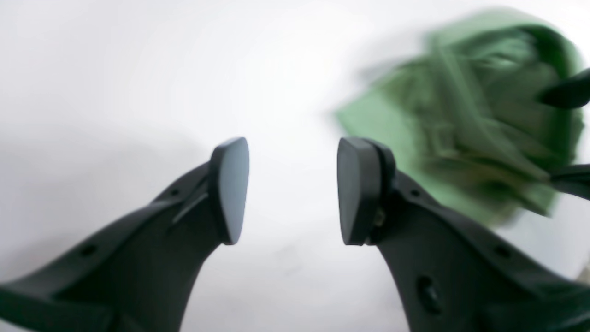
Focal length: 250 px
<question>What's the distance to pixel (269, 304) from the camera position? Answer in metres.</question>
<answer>About 0.205 metres.</answer>
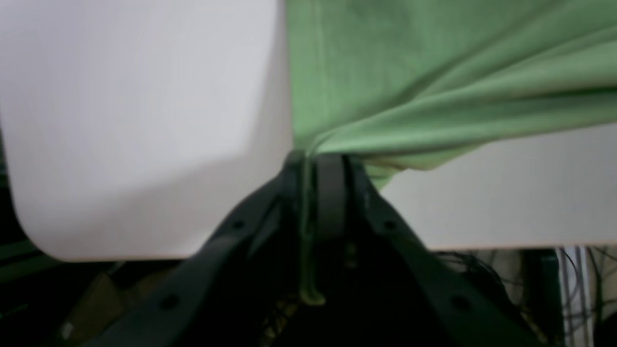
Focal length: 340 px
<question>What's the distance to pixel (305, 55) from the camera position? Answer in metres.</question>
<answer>About 0.185 metres.</answer>
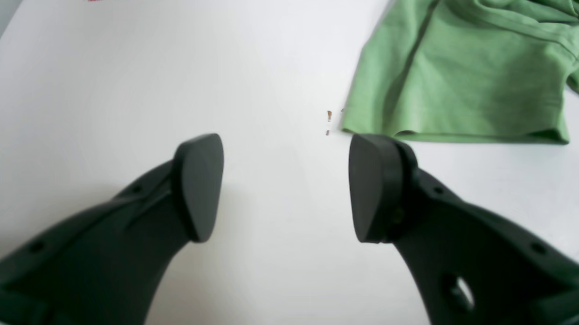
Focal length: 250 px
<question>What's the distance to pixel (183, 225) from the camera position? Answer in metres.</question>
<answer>About 0.086 metres.</answer>
